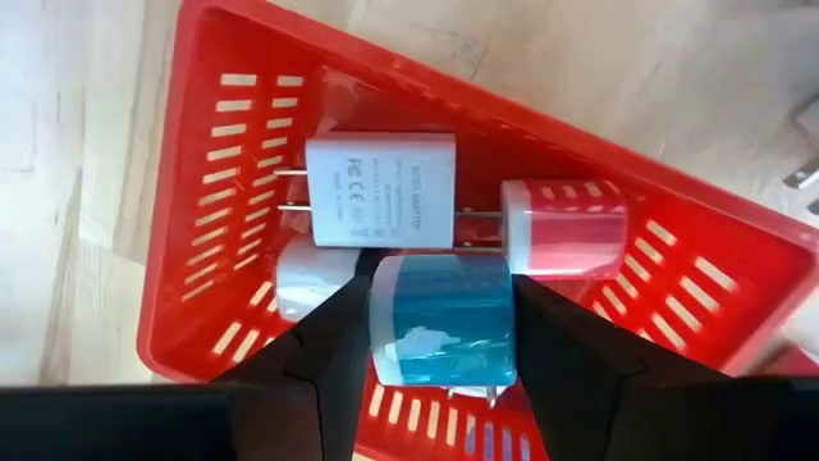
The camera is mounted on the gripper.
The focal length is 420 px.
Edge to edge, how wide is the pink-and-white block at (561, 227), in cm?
Around 3.6 cm, I'd say.
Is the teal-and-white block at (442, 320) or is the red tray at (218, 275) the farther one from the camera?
The red tray is deeper.
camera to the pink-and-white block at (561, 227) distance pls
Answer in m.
It's roughly 0.122 m from the lens.
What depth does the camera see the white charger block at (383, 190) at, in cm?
I'd say 13.4 cm.
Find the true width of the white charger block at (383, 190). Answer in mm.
The white charger block at (383, 190): about 48 mm.
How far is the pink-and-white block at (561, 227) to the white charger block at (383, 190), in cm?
Somewhere around 5.6 cm.
